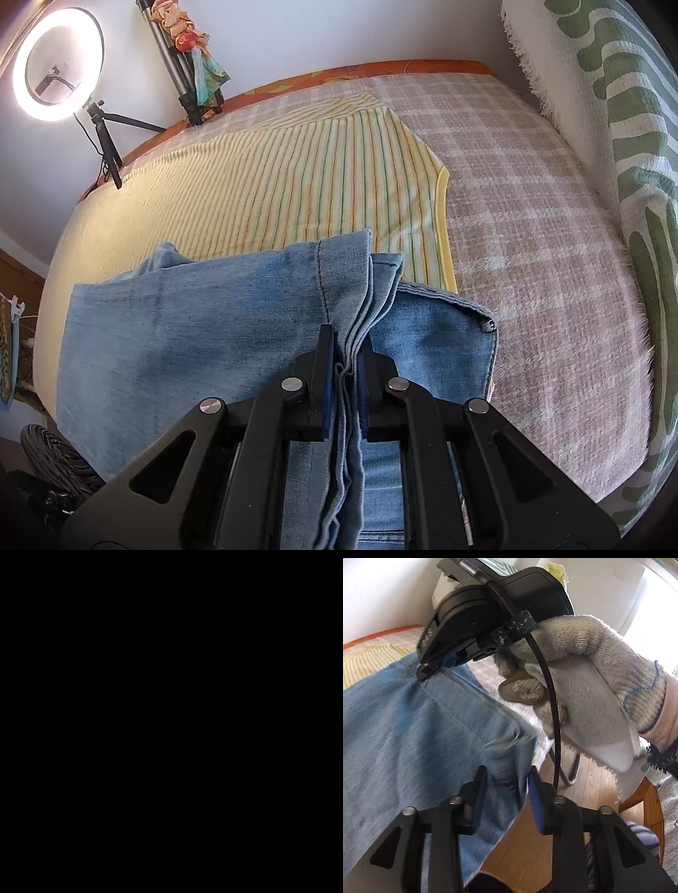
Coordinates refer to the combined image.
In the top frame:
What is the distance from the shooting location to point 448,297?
4.65 inches

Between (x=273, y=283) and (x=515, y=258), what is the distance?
170mm

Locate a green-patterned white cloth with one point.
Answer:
(614, 148)

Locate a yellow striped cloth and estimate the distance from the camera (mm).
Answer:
(296, 191), 226 mm

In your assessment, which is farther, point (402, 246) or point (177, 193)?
point (177, 193)

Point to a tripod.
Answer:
(105, 141)

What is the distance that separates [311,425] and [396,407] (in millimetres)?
26

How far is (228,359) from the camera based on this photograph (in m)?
0.14

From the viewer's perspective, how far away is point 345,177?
0.22 m

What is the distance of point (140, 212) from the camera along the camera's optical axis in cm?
28.8

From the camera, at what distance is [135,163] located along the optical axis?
36.8 centimetres

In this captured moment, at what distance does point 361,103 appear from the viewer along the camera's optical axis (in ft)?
0.88

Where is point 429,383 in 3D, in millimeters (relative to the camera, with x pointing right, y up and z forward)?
(44, -56, 118)

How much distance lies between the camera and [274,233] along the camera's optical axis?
0.694ft

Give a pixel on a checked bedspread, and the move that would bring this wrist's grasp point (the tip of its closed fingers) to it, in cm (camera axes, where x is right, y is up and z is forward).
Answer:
[530, 254], offset (14.4, 4.9, 3.5)

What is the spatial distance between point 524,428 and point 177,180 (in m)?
0.44

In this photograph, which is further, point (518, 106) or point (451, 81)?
point (451, 81)

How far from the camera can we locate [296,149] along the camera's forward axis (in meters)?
0.25

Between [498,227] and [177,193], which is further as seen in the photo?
[177,193]

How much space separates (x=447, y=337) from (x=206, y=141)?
1.289 ft

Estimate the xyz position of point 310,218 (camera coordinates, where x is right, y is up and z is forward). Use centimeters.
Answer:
(-2.4, 4.3, 21.0)
